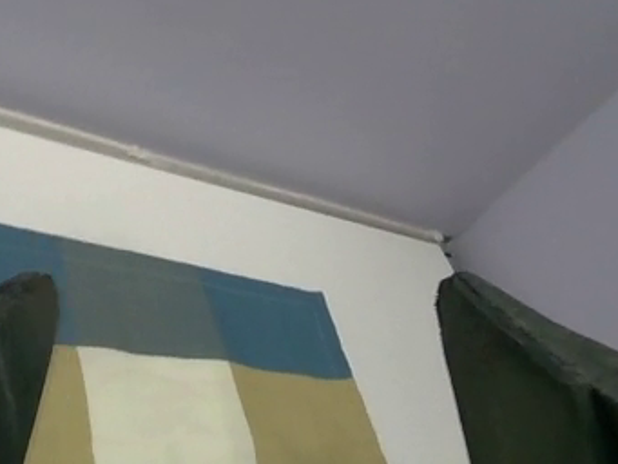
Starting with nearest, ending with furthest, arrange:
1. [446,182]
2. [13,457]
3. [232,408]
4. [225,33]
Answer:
[13,457]
[232,408]
[225,33]
[446,182]

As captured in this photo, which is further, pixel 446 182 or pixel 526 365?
pixel 446 182

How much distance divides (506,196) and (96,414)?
2.437 ft

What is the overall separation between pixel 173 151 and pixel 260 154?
0.353 feet

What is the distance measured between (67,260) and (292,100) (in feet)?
1.068

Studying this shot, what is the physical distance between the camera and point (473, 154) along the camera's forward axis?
0.978 metres

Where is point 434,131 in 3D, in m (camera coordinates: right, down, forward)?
(0.159, -0.130, 0.913)

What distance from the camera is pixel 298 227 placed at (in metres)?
0.856

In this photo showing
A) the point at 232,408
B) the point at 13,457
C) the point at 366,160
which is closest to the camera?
the point at 13,457

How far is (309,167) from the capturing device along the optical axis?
0.889 meters

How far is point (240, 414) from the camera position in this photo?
23.33 inches

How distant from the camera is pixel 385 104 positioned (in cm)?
84.5

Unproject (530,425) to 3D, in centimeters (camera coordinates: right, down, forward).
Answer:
(3.1, 2.7, 10.1)

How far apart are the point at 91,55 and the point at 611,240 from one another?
0.684m

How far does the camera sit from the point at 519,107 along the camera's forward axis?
0.931m

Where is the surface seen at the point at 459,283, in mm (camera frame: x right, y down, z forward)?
(29, 10, 140)

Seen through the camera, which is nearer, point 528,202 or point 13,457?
point 13,457

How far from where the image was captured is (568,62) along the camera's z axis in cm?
89.2

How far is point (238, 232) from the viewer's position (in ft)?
2.522

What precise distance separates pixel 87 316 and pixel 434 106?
508 millimetres

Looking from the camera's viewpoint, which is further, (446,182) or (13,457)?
(446,182)

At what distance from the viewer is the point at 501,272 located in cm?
105.1

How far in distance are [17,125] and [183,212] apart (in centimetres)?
18.5
